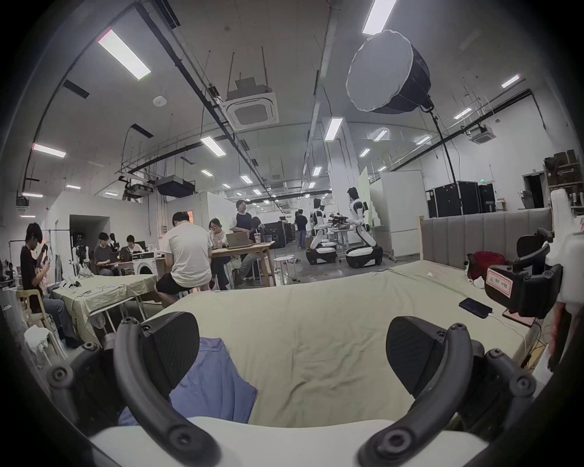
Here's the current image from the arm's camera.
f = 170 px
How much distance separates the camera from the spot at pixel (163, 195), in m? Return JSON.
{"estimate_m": 6.317}
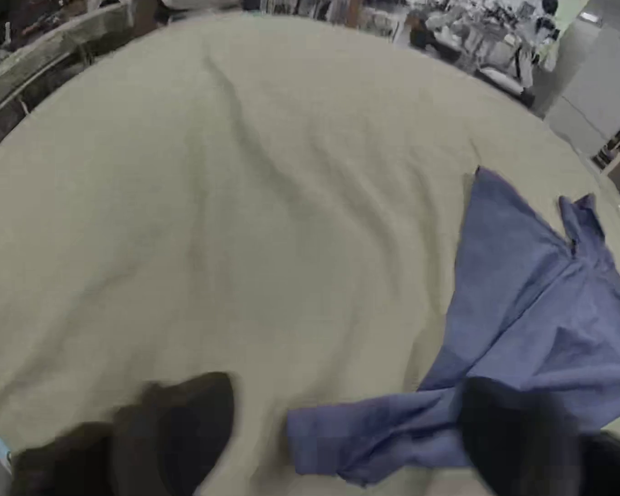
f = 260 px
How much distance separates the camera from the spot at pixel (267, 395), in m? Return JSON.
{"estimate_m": 0.134}
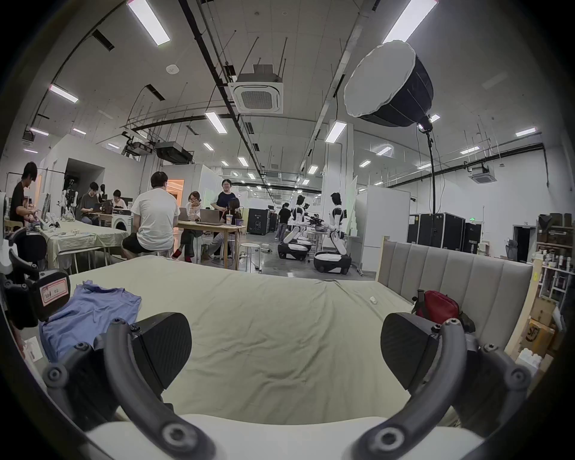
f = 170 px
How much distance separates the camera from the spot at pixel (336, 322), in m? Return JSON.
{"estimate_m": 0.646}
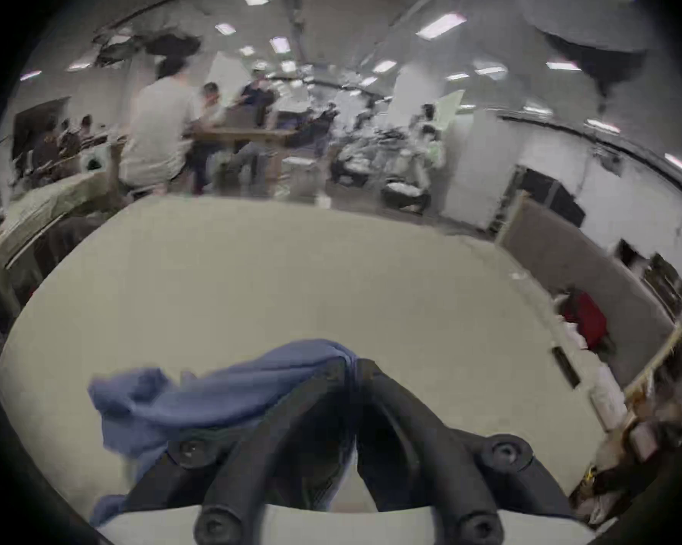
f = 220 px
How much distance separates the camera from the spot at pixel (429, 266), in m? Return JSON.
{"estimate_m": 0.678}
